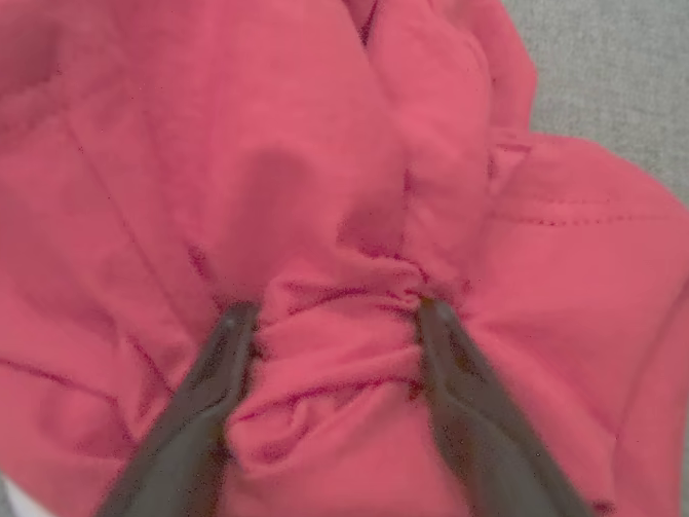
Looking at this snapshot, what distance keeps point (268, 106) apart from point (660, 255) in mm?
81

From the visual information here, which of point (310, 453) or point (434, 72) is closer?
point (310, 453)

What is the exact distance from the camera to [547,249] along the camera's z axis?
0.100 metres

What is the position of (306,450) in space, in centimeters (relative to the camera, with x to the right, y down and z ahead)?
(-0.6, 3.1, 7.9)

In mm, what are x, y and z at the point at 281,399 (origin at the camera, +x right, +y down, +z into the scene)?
(-10, 23, 82)

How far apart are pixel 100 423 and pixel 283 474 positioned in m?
0.038

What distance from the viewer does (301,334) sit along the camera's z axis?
8.9cm

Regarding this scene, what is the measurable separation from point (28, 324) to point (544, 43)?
14.0 cm

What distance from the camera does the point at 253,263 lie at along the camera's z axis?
9.6cm

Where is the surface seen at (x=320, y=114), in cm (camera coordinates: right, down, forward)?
(-0.4, -2.7, 9.4)

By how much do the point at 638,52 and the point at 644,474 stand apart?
0.355ft

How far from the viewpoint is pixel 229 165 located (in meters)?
0.096

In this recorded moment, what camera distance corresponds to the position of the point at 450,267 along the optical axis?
9.7cm

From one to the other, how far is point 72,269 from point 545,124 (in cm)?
11.1

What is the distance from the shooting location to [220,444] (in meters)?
0.077

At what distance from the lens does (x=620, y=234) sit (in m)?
0.099

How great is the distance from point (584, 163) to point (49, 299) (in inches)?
4.45

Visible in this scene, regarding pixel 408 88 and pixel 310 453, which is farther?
pixel 408 88

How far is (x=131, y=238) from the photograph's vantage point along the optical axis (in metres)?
0.099

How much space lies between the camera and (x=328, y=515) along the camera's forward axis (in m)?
0.077
